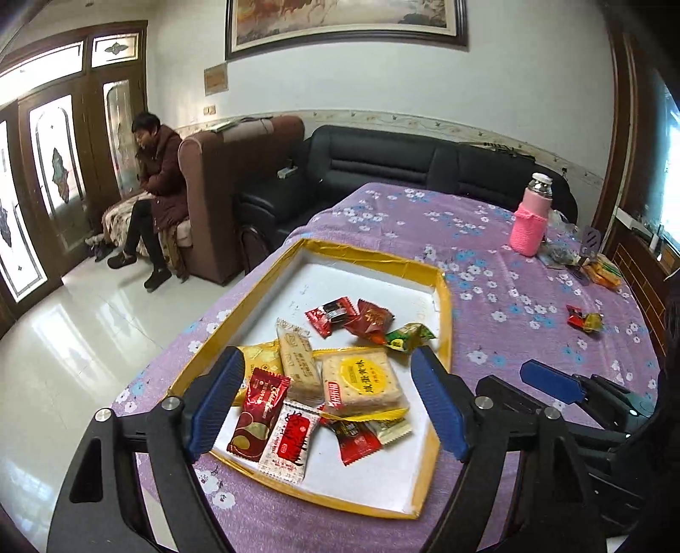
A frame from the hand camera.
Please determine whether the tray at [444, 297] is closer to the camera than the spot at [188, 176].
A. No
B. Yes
B

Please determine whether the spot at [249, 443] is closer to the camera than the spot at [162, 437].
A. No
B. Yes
A

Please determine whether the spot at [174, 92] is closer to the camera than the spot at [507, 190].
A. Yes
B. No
B

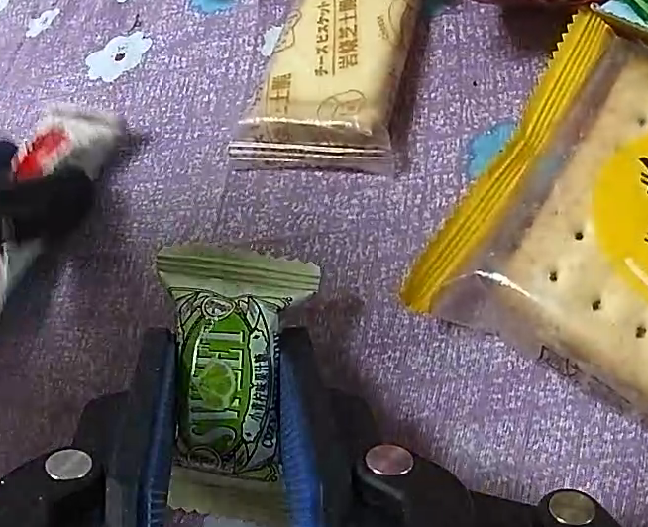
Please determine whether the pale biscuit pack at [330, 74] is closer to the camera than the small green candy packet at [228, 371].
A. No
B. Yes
A

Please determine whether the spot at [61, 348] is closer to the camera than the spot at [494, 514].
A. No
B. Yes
A

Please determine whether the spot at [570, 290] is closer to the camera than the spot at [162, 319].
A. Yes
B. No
A

